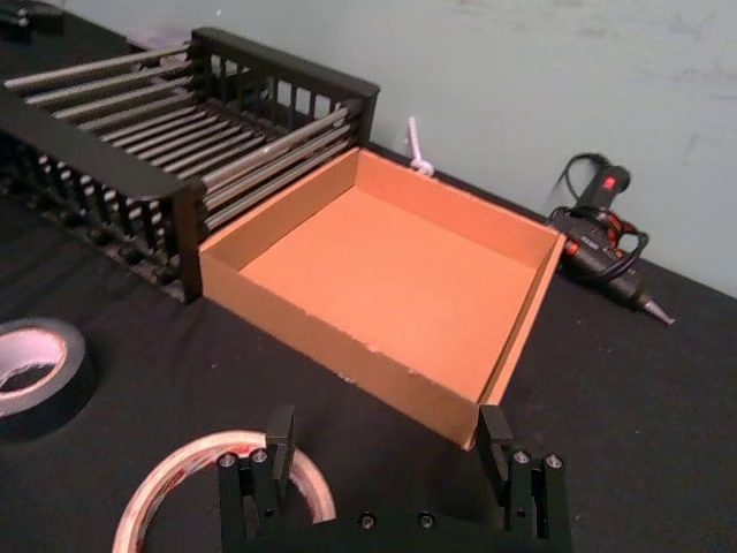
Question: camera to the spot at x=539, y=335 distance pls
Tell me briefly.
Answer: That's 33.1 centimeters.

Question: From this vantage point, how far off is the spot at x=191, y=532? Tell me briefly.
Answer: It's roughly 20.0 centimeters from the lens.

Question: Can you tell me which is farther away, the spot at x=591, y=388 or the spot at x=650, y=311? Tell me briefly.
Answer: The spot at x=650, y=311 is deeper.

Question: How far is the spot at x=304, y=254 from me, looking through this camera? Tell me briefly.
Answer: Around 35.5 centimeters.

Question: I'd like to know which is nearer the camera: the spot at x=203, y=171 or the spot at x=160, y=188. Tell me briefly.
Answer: Closer: the spot at x=160, y=188

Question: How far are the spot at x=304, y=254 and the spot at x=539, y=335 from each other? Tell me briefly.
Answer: Straight line: 18.7 centimeters.

